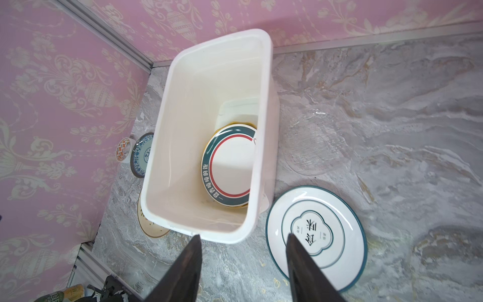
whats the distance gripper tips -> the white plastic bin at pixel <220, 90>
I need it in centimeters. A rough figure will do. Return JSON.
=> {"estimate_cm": 42}
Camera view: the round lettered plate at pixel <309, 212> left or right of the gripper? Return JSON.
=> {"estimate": "right"}
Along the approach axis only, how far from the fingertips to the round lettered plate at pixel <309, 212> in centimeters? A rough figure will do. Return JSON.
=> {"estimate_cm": 19}
